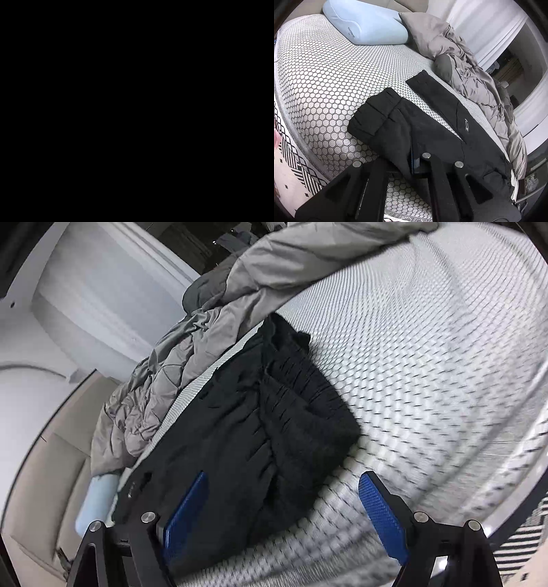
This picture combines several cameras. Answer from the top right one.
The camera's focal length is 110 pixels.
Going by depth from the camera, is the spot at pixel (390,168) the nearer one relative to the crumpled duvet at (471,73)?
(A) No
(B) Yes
B
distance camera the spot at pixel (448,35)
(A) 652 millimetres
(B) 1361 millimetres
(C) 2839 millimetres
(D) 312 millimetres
A
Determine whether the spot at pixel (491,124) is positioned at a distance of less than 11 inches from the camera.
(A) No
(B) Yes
A
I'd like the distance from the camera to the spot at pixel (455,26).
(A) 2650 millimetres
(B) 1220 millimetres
B
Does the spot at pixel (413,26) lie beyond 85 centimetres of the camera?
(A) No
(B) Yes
A
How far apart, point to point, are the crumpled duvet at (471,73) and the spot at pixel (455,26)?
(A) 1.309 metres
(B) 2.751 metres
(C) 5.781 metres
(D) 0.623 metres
A
